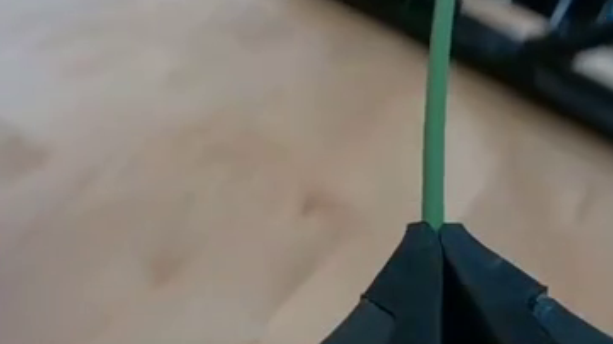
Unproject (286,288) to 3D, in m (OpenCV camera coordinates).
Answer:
(-0.009, 0.056, 0.268)

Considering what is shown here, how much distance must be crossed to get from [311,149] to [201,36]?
0.457 feet

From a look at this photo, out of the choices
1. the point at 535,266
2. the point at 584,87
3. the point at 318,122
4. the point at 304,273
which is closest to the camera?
the point at 304,273

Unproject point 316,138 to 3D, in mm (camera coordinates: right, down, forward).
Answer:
(8, -22, 360)

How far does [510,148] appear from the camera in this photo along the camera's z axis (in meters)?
0.400

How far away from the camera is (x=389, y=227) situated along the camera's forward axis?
31.3cm

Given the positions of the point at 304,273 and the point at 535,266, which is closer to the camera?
the point at 304,273

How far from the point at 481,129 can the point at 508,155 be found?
3.1 cm

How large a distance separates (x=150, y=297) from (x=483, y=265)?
0.651ft

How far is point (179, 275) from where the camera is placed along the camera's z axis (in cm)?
26.3

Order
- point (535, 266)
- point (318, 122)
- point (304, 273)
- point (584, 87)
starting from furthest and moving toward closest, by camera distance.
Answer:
1. point (584, 87)
2. point (318, 122)
3. point (535, 266)
4. point (304, 273)

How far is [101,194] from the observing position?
0.290m

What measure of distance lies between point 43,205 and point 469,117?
0.294 metres

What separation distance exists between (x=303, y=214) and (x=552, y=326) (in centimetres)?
24.7

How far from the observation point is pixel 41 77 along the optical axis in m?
0.348

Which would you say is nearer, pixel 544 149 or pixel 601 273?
pixel 601 273

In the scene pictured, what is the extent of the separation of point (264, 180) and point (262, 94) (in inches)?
3.35

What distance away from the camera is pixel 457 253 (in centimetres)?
8.8

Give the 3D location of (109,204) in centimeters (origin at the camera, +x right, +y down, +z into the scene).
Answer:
(-9.6, 1.6, 28.6)

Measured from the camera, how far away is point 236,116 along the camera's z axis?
36.0 cm

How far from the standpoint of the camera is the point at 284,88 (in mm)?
394

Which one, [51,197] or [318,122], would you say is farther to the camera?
[318,122]

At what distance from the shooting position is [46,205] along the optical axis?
0.278 m
